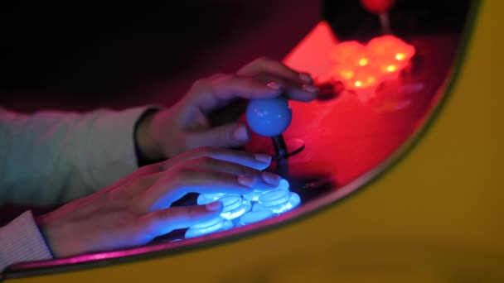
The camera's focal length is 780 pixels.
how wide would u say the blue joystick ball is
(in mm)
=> 35
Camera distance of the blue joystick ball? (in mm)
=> 606
